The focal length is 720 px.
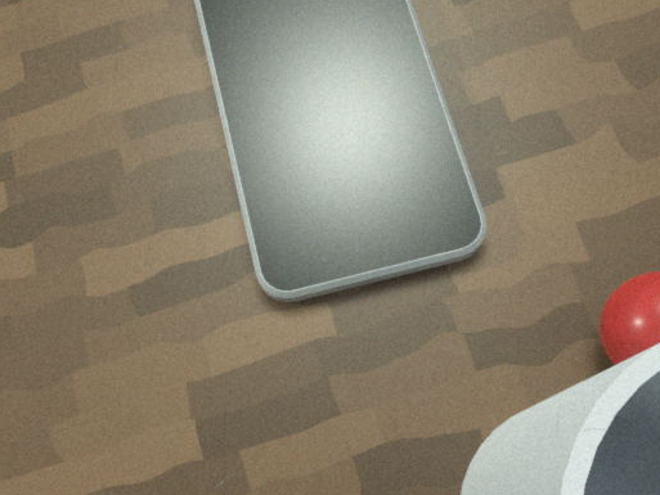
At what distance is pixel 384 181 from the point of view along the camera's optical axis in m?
0.23

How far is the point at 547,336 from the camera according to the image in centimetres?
22.3

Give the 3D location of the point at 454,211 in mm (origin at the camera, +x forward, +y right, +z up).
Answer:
(228, 39, 11)

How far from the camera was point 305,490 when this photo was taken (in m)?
0.21

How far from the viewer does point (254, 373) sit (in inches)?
8.78

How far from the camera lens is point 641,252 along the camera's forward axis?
0.23 m

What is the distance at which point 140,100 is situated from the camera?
0.841 ft

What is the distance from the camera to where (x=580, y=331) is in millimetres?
223

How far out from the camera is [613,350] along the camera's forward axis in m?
0.20

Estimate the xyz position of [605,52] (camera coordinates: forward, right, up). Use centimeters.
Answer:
(25.3, 9.3, 6.6)
